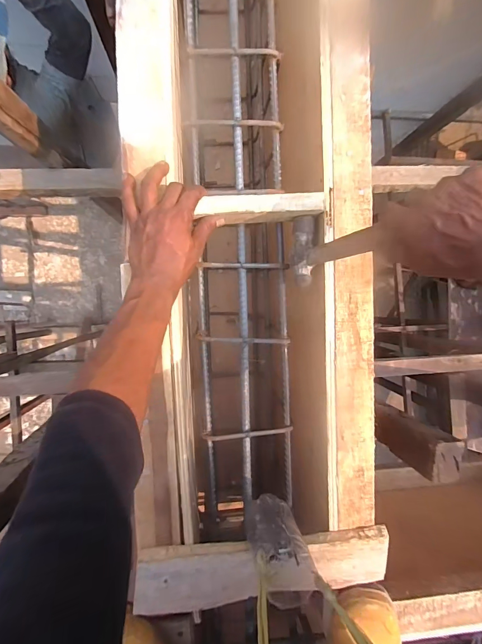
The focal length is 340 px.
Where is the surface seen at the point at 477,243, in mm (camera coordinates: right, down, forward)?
(198, -66, 288)

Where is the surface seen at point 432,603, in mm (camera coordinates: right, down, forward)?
(288, 423, 518)

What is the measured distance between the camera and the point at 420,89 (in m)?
1.868

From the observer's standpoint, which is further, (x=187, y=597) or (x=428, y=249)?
(x=187, y=597)

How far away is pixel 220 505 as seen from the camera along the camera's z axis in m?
0.868

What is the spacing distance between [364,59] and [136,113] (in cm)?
31.3

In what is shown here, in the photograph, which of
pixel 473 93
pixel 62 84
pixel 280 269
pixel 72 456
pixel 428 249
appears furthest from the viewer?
pixel 473 93

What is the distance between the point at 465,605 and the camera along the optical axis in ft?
1.719

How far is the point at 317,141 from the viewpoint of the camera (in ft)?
1.587

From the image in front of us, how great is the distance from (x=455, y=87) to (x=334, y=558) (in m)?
2.203

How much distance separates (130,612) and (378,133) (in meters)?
2.320

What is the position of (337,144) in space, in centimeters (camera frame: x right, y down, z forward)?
(13.2, -24.2, 47.1)

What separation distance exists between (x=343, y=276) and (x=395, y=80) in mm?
2009

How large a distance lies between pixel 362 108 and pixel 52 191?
710mm

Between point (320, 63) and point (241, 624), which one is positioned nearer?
point (320, 63)

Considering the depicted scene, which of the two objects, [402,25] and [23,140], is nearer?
[23,140]

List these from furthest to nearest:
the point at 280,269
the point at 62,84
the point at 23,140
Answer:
the point at 62,84 > the point at 23,140 > the point at 280,269

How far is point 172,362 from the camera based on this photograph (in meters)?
0.465

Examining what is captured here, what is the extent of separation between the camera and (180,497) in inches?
18.53

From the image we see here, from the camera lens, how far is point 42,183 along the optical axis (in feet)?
2.685

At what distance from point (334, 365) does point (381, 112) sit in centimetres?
209.1

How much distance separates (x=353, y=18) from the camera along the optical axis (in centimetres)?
45.6

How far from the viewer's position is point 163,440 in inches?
18.35
